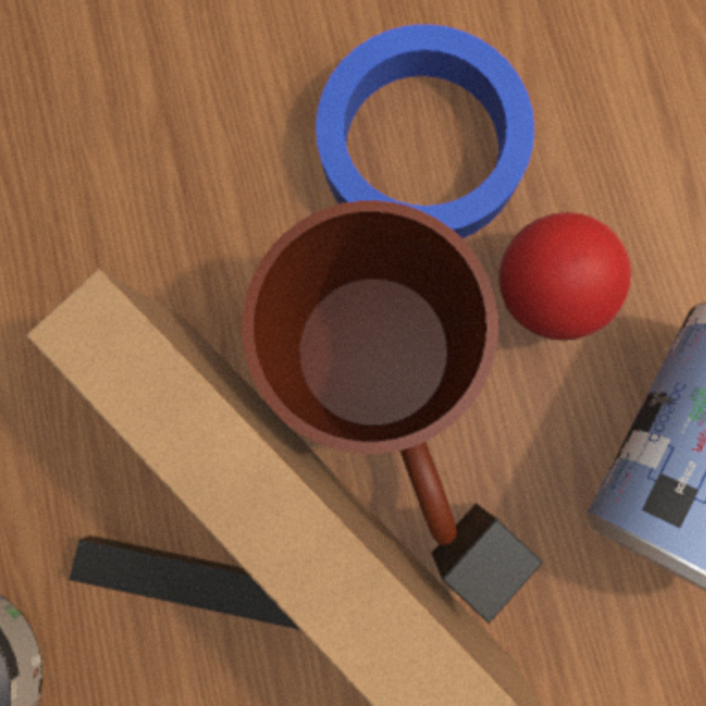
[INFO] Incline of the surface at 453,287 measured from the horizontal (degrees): 86
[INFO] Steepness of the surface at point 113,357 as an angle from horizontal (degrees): 0
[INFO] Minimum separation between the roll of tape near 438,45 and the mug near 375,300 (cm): 1.2
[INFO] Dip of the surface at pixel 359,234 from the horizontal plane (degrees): 88
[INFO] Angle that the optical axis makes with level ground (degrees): 83
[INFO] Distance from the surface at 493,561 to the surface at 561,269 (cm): 11.9
